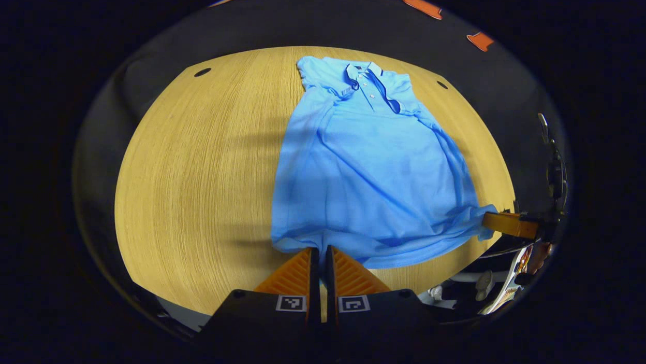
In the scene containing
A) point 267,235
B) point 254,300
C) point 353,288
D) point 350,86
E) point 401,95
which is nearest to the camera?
point 254,300

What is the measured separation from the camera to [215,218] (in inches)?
6.66

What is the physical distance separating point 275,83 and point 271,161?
212mm

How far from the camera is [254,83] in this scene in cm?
26.9

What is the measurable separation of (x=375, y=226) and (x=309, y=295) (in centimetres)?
13.3

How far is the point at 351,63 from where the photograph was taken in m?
0.338

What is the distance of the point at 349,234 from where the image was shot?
174 millimetres

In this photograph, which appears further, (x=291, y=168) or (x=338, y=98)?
(x=338, y=98)

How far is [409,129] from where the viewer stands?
0.258 metres

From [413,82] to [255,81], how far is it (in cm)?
44.0

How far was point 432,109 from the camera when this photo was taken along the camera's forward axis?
31.0 centimetres

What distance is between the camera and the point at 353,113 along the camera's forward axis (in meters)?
0.251

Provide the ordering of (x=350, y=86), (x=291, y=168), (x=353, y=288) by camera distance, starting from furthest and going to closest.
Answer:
(x=350, y=86), (x=291, y=168), (x=353, y=288)

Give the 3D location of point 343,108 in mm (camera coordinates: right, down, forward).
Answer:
(36, -142, 253)

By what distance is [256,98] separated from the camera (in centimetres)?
24.9

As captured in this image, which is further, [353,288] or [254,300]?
[353,288]

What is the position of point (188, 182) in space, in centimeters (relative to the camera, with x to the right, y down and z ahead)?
(-19.2, 0.0, 17.8)

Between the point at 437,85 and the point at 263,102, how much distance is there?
608 mm

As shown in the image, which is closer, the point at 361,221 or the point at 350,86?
the point at 361,221

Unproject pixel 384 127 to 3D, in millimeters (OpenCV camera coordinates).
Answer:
(102, -102, 249)

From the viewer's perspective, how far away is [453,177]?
9.01 inches

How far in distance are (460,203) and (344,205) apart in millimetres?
208

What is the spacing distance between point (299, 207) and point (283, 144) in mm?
96
